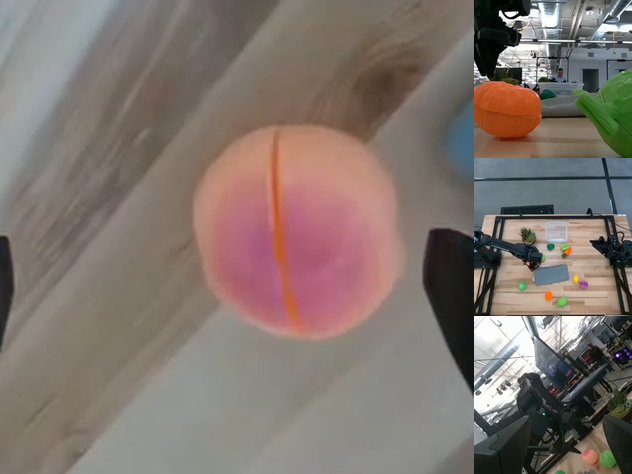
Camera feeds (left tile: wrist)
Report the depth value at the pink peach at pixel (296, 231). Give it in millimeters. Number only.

133

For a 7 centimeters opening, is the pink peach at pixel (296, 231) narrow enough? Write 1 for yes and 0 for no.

1

